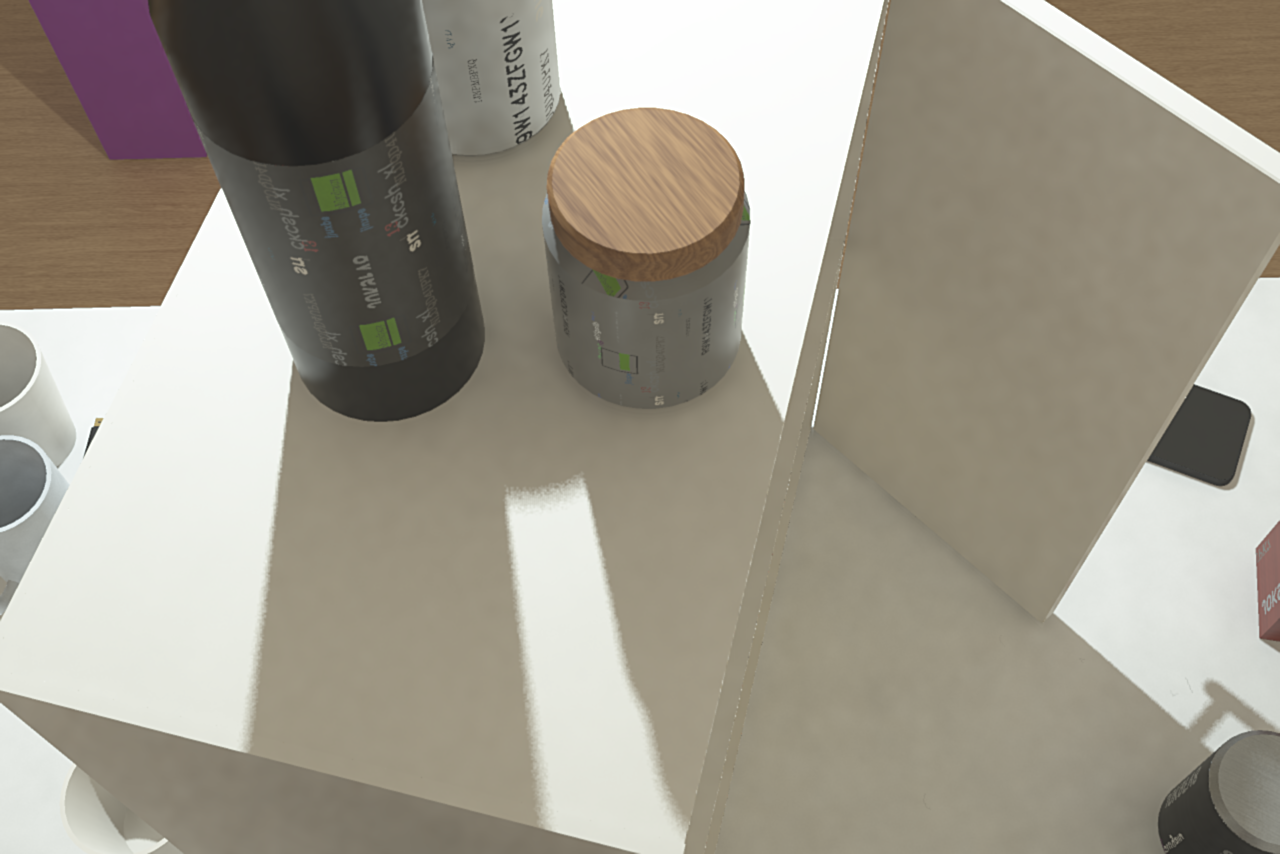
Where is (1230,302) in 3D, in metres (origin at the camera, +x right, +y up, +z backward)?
(0.277, 0.058, -0.669)

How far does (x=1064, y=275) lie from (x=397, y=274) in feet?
1.342

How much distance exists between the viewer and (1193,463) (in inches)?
41.91

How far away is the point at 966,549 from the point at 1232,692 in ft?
0.665

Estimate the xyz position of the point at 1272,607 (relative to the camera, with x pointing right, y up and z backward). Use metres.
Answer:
(0.437, -0.125, -0.986)

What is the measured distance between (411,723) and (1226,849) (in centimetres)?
58.2

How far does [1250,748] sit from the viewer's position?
853 millimetres

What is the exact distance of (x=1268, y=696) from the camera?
0.982 meters

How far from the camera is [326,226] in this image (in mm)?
444

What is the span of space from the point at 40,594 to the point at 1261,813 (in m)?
0.682

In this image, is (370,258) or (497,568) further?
(497,568)

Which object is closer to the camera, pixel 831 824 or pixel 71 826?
pixel 71 826

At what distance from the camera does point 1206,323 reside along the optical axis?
69.0 centimetres

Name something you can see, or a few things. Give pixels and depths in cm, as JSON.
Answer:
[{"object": "cup", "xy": [37, 401], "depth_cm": 101.5}]

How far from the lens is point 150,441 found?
547mm

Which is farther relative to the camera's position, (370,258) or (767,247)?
(767,247)

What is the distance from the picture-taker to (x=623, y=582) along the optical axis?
0.515 metres

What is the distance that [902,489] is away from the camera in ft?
3.415
